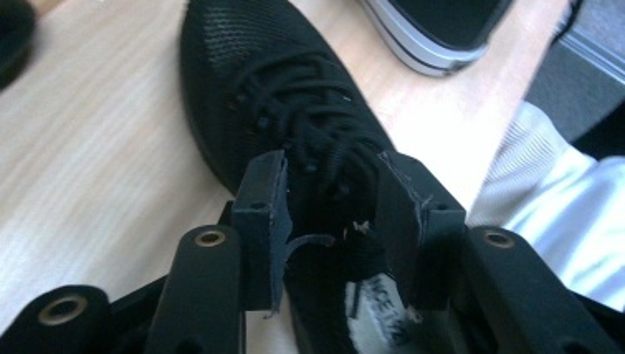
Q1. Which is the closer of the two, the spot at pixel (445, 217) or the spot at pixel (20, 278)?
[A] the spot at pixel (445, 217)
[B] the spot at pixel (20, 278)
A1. A

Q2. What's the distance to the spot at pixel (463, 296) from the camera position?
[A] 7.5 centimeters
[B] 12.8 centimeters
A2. A

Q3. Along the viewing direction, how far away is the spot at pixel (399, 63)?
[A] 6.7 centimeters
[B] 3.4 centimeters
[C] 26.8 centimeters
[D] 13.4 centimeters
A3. C

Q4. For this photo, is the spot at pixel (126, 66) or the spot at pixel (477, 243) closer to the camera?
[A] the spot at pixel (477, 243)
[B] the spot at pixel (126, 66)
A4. A

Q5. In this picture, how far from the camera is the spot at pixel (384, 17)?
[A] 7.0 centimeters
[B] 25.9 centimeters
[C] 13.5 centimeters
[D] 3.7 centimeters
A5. B

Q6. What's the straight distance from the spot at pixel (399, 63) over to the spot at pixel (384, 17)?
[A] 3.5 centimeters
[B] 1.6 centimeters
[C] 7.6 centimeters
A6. A

